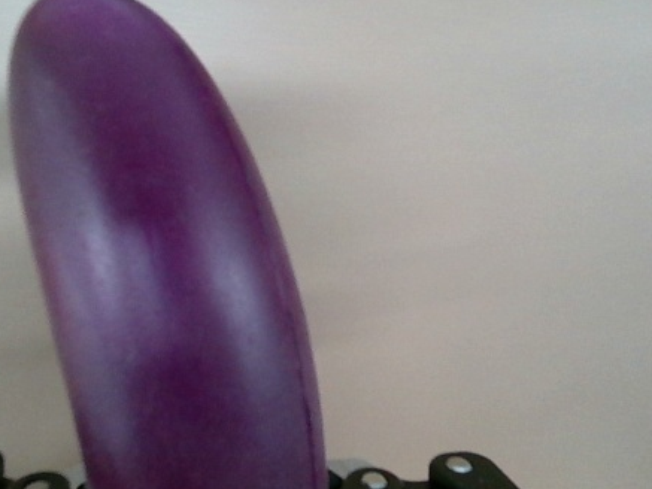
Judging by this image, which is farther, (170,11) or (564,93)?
(564,93)

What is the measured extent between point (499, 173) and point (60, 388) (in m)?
0.230

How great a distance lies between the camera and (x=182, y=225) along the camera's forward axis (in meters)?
0.084

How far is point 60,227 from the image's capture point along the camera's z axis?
8.4cm

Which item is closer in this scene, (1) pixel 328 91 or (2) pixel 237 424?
(2) pixel 237 424

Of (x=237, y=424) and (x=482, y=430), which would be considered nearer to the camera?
(x=237, y=424)

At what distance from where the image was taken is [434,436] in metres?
0.326

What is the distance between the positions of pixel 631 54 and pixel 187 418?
0.305 metres

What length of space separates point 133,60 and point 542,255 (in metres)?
0.273

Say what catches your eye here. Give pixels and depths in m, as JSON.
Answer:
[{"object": "eggplant", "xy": [167, 295], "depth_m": 0.083}]

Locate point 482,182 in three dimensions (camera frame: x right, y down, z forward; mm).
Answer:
(77, -31, 292)

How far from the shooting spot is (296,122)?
0.823 feet

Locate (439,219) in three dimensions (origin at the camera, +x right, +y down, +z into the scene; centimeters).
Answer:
(5.5, -1.2, 29.0)

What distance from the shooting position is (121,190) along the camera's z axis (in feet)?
0.268

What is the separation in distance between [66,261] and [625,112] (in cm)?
30.7

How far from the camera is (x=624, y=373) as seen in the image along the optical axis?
360 millimetres

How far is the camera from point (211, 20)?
226 mm

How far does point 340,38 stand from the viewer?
0.247 metres
